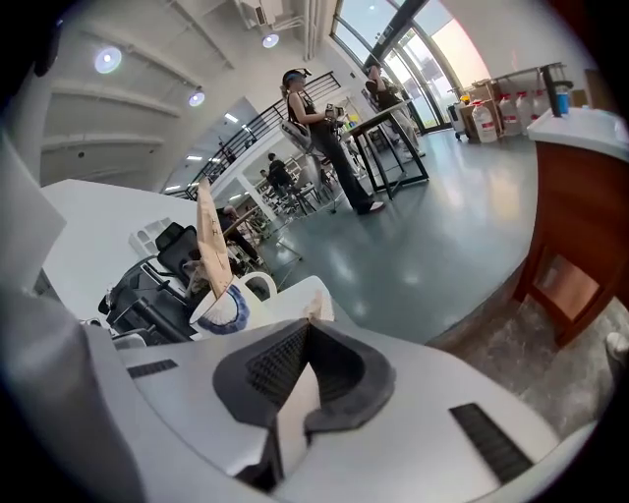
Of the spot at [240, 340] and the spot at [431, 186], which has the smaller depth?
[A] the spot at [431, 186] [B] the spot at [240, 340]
B
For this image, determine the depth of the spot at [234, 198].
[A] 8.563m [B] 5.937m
B
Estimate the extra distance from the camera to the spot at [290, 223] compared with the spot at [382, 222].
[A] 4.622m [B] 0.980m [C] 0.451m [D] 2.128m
D
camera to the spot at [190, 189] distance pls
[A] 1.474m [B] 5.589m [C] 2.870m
B
